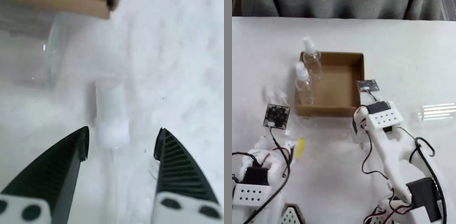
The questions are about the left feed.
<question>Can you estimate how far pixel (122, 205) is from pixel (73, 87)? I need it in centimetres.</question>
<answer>11.1 cm</answer>
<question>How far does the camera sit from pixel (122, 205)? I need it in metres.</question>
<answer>0.181 m</answer>
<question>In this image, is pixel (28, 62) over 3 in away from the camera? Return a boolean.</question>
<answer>True</answer>
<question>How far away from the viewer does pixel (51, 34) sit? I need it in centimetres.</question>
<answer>12.2 cm</answer>
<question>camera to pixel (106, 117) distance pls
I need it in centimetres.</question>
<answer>14.3 cm</answer>
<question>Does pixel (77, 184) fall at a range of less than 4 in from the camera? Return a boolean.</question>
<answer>False</answer>
